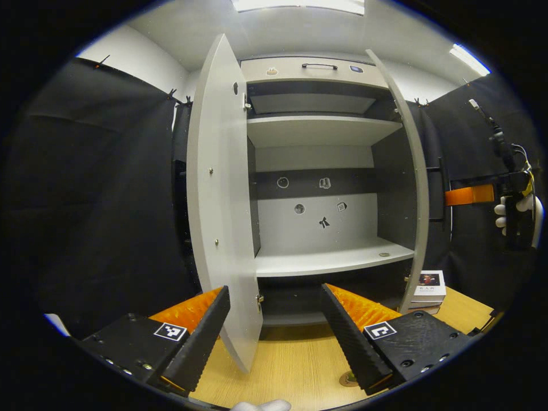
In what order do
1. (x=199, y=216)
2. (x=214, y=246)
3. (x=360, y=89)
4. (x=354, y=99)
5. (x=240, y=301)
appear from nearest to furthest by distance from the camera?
(x=199, y=216), (x=214, y=246), (x=240, y=301), (x=360, y=89), (x=354, y=99)

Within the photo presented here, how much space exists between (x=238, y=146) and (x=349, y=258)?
440mm

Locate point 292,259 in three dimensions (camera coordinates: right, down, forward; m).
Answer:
(0.055, 0.181, 0.515)

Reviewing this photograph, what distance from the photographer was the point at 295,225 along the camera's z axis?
679mm

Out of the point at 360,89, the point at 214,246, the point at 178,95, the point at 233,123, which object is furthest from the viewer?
the point at 178,95

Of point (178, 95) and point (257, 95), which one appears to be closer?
point (257, 95)

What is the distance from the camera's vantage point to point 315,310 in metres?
0.477

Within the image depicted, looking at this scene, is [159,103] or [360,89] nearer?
[360,89]

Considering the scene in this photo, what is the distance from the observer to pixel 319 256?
0.520 meters

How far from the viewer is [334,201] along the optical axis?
670 mm

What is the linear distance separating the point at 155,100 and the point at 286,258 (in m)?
1.113

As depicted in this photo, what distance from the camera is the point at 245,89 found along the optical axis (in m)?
0.400

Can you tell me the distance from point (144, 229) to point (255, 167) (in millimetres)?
627

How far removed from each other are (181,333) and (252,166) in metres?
0.570

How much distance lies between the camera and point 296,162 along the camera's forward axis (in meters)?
0.673

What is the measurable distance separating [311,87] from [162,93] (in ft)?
2.890

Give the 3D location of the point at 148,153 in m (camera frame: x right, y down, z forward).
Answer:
(-0.634, -0.302, 0.730)

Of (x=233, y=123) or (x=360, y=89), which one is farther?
(x=360, y=89)

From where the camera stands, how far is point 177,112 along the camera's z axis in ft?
3.061

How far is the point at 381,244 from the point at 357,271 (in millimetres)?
188

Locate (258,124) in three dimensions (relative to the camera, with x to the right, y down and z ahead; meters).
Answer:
(-0.042, -0.253, 0.454)

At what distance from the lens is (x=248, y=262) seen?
361 millimetres

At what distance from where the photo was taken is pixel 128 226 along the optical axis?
2.040ft
